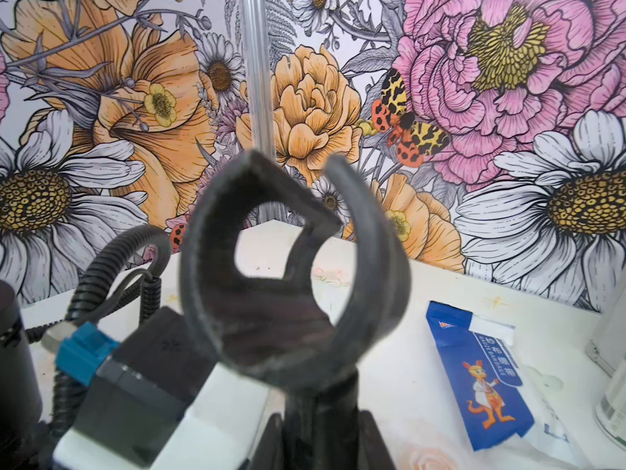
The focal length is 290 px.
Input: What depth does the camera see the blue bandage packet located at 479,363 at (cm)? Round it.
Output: It's 26 cm away.
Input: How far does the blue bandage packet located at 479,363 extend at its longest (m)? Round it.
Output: Looks like 0.13 m.
